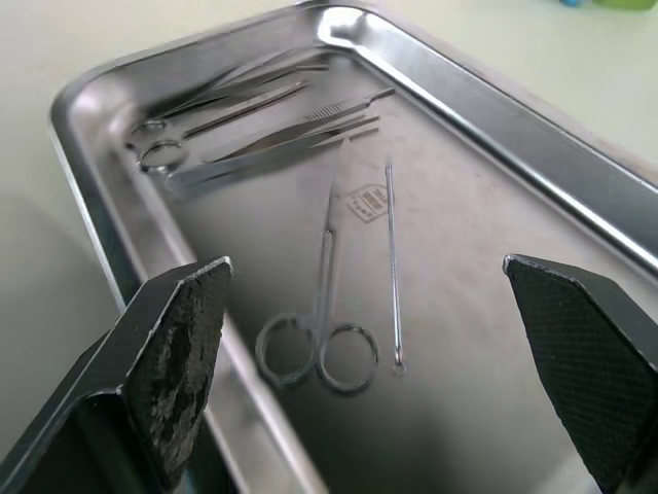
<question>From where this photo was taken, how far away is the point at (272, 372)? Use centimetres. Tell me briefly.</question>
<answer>From the viewpoint of this photo, the point at (272, 372) is 13.8 cm away.</answer>
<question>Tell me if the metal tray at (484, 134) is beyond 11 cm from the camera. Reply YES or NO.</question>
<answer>YES</answer>
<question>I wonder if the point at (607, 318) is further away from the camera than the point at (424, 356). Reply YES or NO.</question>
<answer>NO</answer>
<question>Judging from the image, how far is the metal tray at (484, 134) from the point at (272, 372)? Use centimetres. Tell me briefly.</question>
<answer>The metal tray at (484, 134) and the point at (272, 372) sit about 16.5 cm from each other.</answer>
